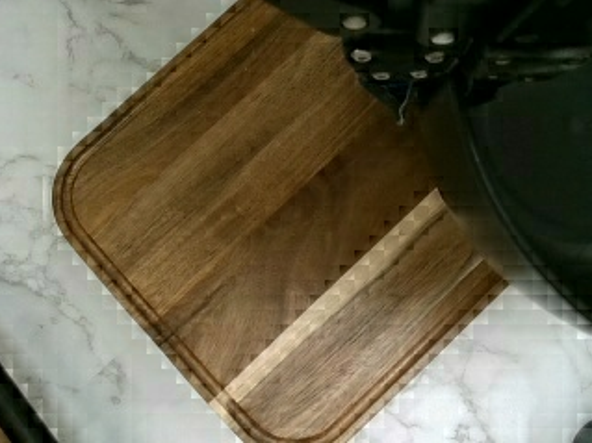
Depth reading at the wooden board near (262,240)? Tell me briefly.
That's 0.450 m.

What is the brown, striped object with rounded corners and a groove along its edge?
It is a wooden cutting board.

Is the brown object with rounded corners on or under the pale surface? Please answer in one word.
On

What's the as-the-crow-flies distance from the surface at (154,158) to the wooden board near (262,240)? Tell me briefly.
About 0.112 m apart.

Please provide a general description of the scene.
A wooden cutting board with a pale stripe lies on a white, marble-patterned surface with grey veins. A dark, curved object is partly visible at the right, and black hardware with metallic fasteners appears at the top.

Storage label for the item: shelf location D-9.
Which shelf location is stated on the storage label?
Shelf location D-9

Has the surface at (347,186) got more than 0.2 m of space between it and the camera? Reply YES or NO.
YES

